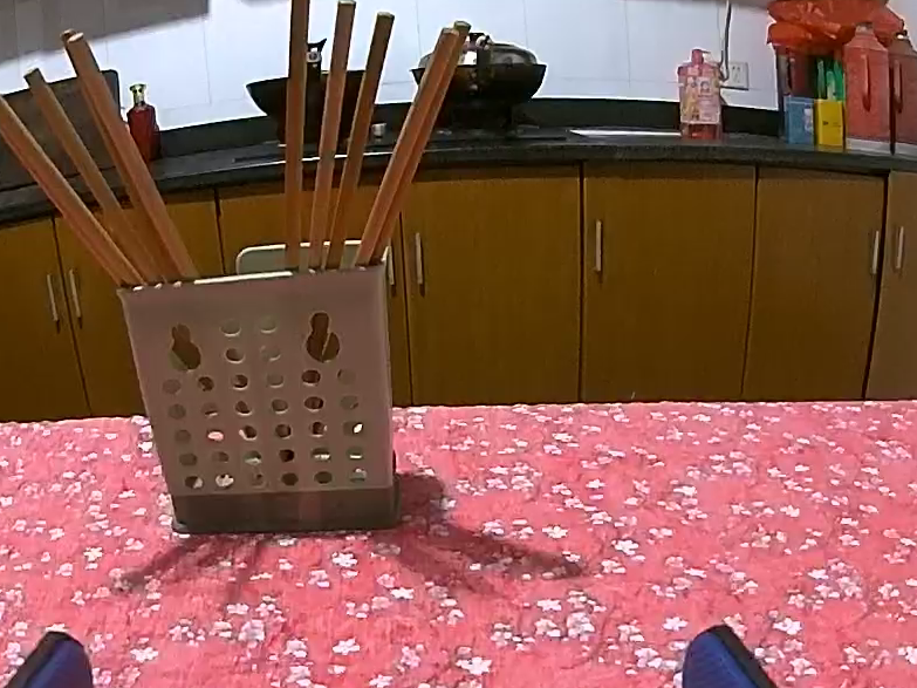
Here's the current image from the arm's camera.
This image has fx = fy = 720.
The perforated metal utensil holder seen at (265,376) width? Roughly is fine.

13 centimetres

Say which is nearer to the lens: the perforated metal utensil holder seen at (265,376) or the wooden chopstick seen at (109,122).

The wooden chopstick

